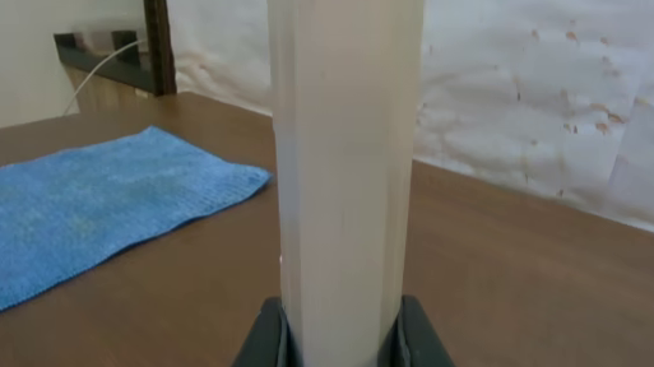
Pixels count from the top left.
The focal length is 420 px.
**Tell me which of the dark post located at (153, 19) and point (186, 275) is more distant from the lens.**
The dark post located at (153, 19)

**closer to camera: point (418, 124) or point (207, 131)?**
Point (418, 124)

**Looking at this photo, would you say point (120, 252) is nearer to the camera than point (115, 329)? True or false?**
False

